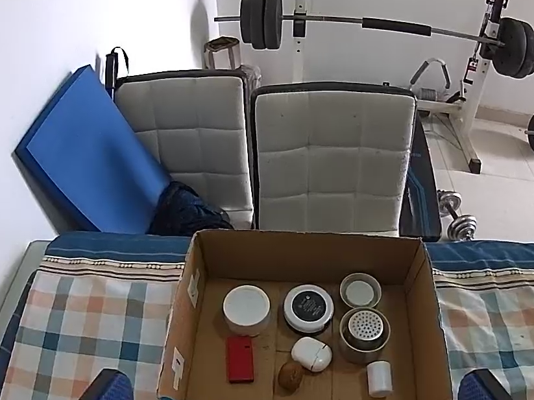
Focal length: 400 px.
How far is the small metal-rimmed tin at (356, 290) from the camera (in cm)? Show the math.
Actual size ≈ 6.0 cm
Edge pixels: (339, 290), (381, 290)
Size in the image = 381 - 339 = 42 px
Distance = focal length × actual size / size in the image = 400 × 6.0 / 42 = 57.1 cm
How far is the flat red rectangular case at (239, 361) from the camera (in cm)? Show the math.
Actual size ≈ 6.5 cm
Edge pixels: (239, 335), (240, 383)
Size in the image = √((240 - 239)² + (383 - 335)²) = 48 px
Distance = focal length × actual size / size in the image = 400 × 6.5 / 48 = 54.2 cm
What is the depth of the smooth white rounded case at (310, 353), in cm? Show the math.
Actual size ≈ 5.2 cm
Edge pixels: (295, 343), (328, 365)
Size in the image = √((328 - 295)² + (365 - 343)²) = 40 px
Distance = focal length × actual size / size in the image = 400 × 5.2 / 40 = 52.0 cm
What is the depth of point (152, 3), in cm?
106.5
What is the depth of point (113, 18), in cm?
86.0
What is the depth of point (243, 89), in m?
0.868
